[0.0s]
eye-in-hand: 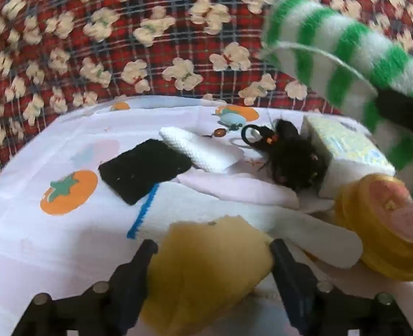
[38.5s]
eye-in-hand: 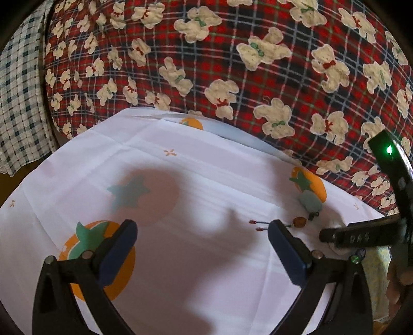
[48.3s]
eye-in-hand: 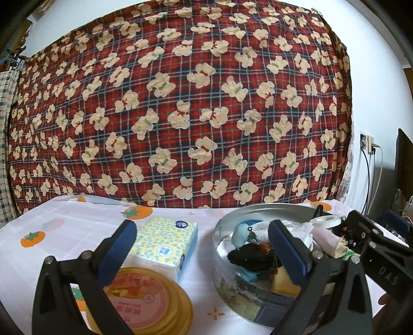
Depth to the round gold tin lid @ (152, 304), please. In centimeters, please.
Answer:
about 10.8 centimeters
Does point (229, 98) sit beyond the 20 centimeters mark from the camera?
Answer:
yes
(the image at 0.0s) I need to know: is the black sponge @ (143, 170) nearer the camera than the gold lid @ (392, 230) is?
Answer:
no
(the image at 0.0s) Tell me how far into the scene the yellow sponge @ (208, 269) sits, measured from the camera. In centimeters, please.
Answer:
about 8.7 centimeters
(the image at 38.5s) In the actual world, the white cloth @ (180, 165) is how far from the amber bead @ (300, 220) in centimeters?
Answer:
about 18.1 centimeters
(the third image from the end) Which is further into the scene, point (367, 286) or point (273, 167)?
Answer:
point (273, 167)
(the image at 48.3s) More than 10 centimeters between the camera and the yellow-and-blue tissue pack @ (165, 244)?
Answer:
yes
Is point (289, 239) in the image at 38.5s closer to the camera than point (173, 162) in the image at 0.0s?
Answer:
yes
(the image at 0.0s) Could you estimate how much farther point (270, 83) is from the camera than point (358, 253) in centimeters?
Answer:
about 30.1 centimeters
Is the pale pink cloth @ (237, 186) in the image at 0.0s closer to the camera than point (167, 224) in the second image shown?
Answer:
no
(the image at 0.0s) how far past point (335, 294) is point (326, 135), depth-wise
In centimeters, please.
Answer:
about 16.8 centimeters
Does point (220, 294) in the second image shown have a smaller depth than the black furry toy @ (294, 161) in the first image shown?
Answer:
yes
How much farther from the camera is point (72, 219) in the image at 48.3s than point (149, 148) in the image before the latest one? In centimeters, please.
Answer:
9.6 centimeters
